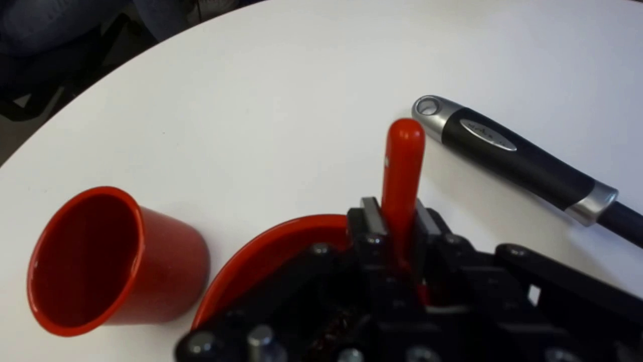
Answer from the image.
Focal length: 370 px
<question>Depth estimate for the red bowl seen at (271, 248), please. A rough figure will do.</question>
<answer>229 millimetres</answer>
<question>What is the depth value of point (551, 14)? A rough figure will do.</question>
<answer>269 millimetres</answer>
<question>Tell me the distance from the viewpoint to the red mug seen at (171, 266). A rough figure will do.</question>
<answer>241 millimetres</answer>
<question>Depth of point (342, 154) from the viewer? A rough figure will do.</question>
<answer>289 millimetres</answer>
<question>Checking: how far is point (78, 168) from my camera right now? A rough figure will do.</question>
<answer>387 millimetres</answer>
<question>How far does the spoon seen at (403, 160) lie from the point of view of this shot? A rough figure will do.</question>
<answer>137 millimetres</answer>
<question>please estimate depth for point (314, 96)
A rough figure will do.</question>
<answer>316 millimetres</answer>
